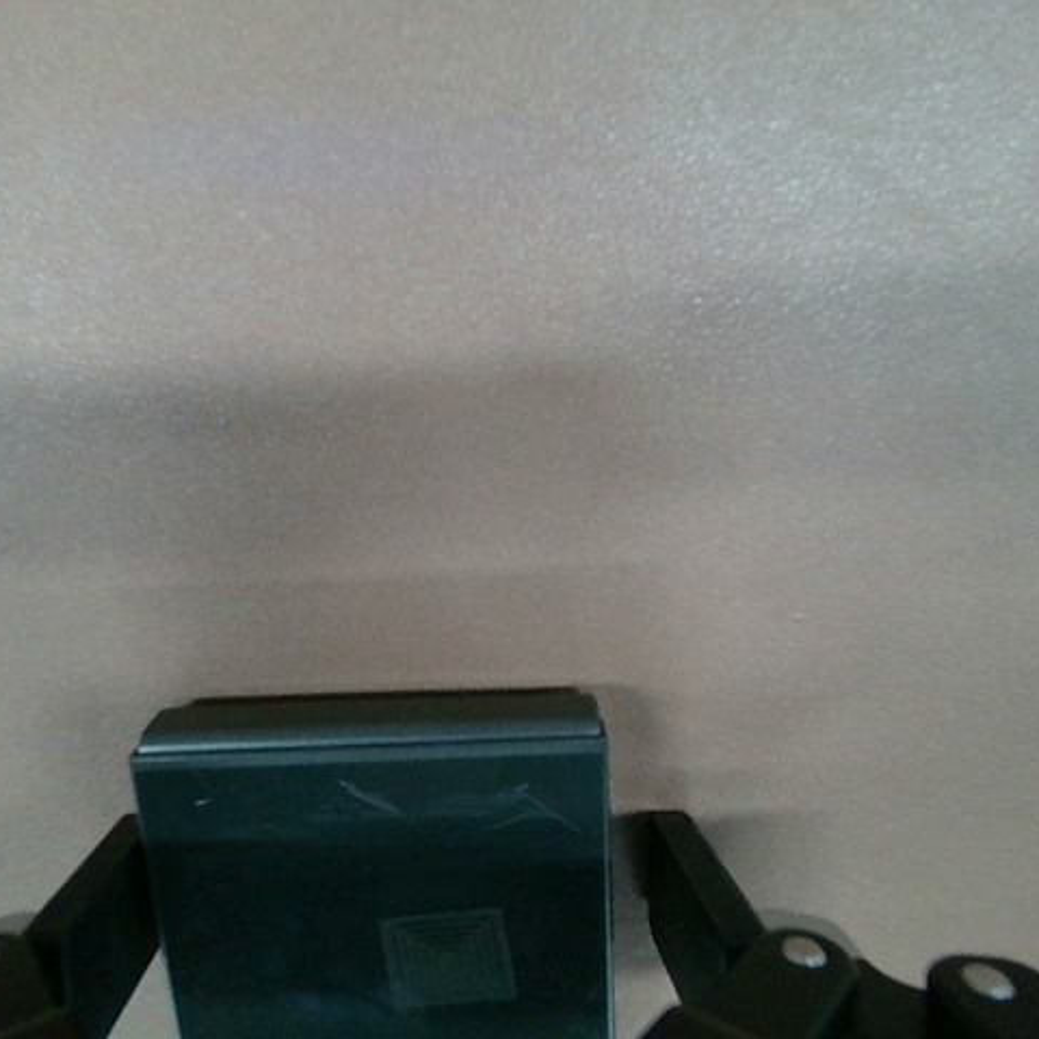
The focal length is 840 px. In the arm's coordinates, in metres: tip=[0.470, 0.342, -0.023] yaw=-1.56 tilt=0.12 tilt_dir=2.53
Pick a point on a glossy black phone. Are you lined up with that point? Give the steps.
Glossy black phone: at (375, 869)
Where the gripper would land: (408, 827)
Gap right in the picture ≈ -0.001 m
Gap up in the picture ≈ 0.014 m (measured parallel to the ground, though from here the point appears below the landing spot)
Picture right, in the arm's axes = (cos(yaw), sin(yaw)) = (cos(-1.56), sin(-1.56)) = (0.011, -1.000)
Picture up, in the arm's axes = (-sin(yaw), cos(yaw)) = (1.000, 0.011)
Move = gap right × picture right + gap up × picture up = -0.001 × (0.011, -1.000) + 0.014 × (1.000, 0.011) = (0.014, 0.001) m
Goal = tip + move = (0.470, 0.342) + (0.014, 0.001) = (0.484, 0.343) m
Length of the move = √(0.014² + 0.001²) = 0.014 m
Lined up (within 0.02 m)? 0.014 < 0.02, so yes
